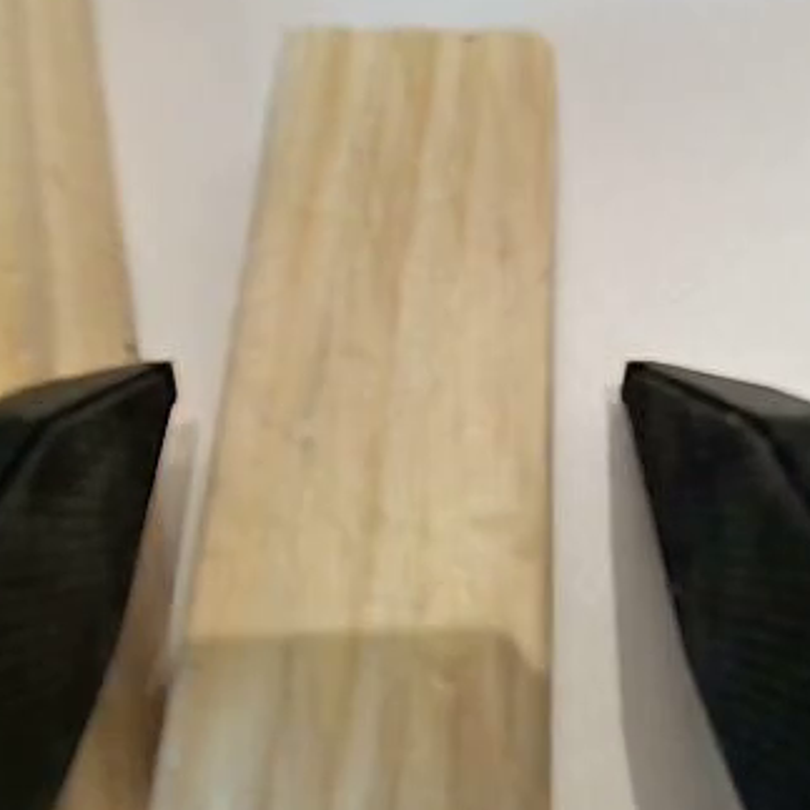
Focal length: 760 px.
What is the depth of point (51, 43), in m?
0.13
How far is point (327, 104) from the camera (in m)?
0.11
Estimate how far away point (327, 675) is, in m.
0.08
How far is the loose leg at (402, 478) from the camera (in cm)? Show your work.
True span ≈ 4.1 cm
Endpoints: (209, 477), (550, 479)
Apparent span = √((550 − 209)² + (479 − 477)²) = 341 px
Depth = focal length × true span / apparent span = 760 × 4.1 / 341 = 9.1 cm
